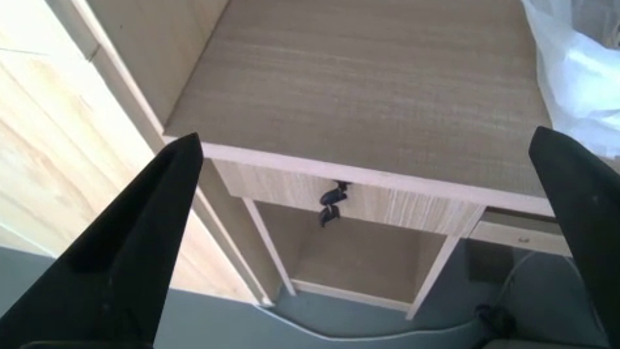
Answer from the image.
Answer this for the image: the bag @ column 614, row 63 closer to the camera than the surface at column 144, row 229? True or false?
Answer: false
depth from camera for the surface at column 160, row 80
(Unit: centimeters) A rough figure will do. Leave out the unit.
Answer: 39
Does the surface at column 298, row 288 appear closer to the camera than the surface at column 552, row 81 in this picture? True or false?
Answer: false
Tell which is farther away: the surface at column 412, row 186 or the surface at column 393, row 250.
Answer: surface at column 393, row 250
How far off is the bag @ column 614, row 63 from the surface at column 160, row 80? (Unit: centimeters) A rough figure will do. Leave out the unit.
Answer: 37
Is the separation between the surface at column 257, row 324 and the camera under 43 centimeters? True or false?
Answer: false
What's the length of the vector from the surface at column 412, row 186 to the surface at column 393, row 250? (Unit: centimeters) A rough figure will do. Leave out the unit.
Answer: 58
